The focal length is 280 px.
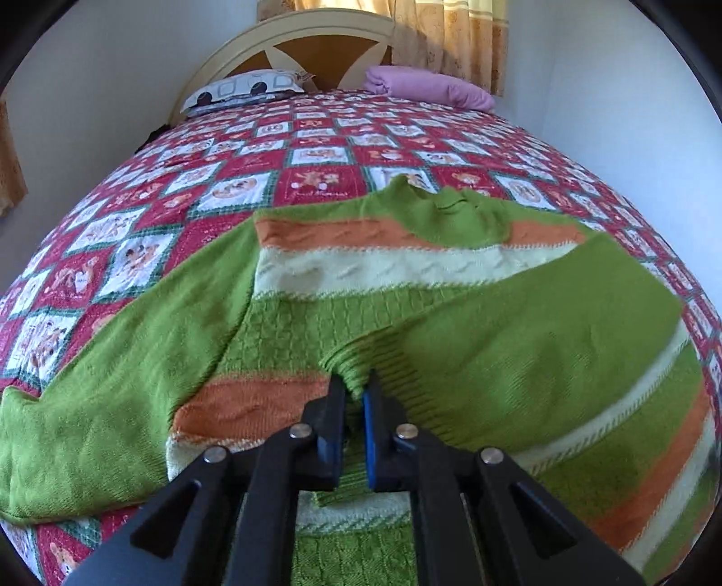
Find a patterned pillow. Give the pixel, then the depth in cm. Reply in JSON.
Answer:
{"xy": [243, 90], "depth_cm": 86.6}

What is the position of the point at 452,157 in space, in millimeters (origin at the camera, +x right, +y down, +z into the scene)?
(162, -241, 372)

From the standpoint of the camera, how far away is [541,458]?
9.4 centimetres

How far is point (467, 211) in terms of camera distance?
0.749 feet

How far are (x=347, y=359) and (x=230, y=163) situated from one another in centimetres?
36.4

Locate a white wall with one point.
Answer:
(608, 90)

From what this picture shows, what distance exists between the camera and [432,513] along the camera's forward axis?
0.158ft

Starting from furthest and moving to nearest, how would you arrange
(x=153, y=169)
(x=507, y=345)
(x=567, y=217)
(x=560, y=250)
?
(x=153, y=169) > (x=567, y=217) > (x=560, y=250) > (x=507, y=345)

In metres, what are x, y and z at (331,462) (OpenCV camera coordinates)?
(-0.006, 0.044, 0.070)

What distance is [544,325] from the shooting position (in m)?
0.143

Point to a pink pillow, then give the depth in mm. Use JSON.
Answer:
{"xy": [429, 85], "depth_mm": 835}

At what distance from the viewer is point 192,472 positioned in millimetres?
57

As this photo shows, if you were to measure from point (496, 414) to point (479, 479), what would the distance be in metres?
0.063

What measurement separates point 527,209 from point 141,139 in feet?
6.448

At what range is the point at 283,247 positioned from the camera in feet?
0.606

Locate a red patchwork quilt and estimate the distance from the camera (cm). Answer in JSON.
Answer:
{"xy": [315, 157], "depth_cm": 32.8}

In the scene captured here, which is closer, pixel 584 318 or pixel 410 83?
pixel 584 318

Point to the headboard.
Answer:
[315,40]

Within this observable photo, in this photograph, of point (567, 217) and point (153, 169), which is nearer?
point (567, 217)

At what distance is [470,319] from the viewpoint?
151mm

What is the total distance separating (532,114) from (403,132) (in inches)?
71.78

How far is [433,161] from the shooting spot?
1.140 ft
